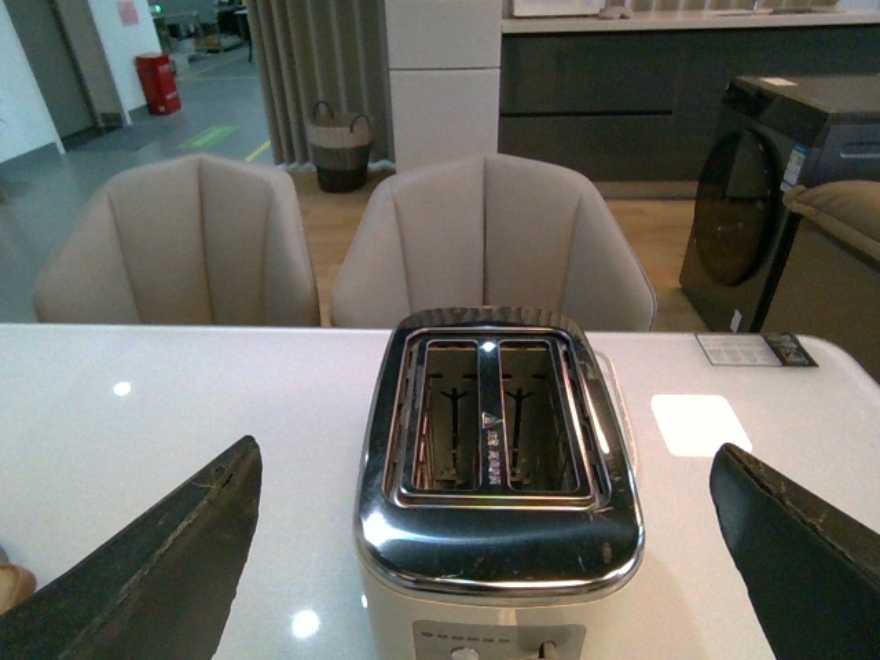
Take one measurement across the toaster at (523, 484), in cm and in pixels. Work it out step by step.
Physical size ~ 15.0 cm
Edges: (359, 484), (634, 484)
Apparent size = 634 - 359 = 275 px
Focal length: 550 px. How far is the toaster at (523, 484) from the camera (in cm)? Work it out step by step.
Depth = focal length * physical size / apparent size = 550 * 15.0 / 275 = 30.0 cm
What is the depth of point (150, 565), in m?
0.068
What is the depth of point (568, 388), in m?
0.369
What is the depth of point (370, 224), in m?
0.874
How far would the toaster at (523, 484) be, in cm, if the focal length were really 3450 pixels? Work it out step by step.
Depth = focal length * physical size / apparent size = 3450 * 15.0 / 275 = 188.2 cm
